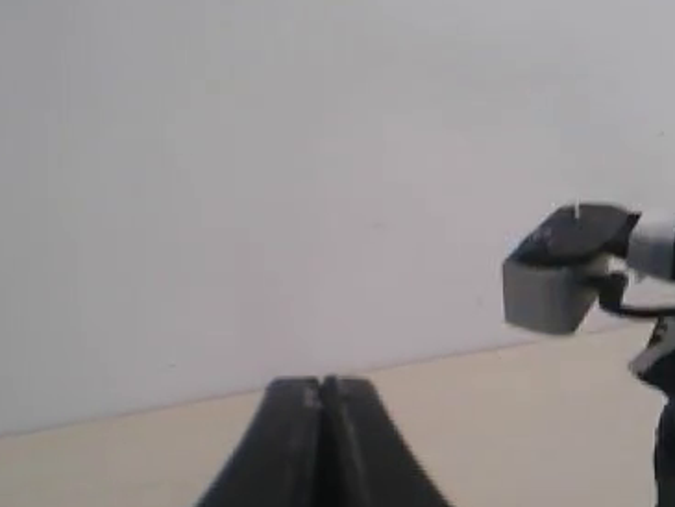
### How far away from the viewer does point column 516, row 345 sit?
Around 75.5cm.

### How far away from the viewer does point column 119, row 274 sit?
Around 66.5cm.

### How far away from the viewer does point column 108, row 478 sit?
Around 64.3cm.

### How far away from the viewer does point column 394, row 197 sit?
Around 67.7cm.

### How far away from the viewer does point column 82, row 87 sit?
Around 60.2cm.

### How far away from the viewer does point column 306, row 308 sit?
Around 70.4cm.

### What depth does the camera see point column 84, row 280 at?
Around 66.2cm.

